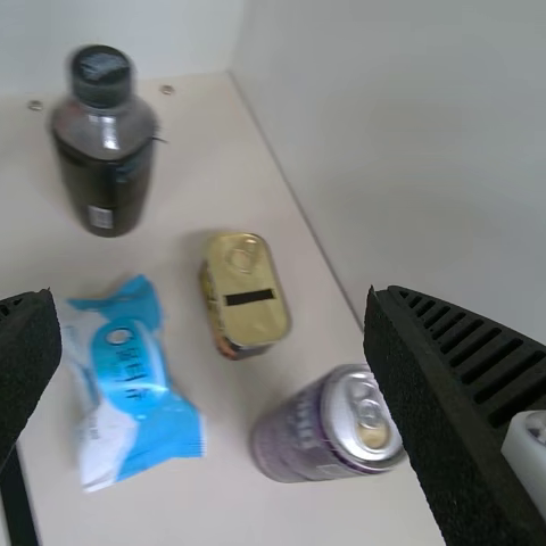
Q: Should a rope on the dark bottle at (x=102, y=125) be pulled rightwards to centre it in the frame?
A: Yes.
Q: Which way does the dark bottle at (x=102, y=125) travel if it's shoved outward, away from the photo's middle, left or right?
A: Left.
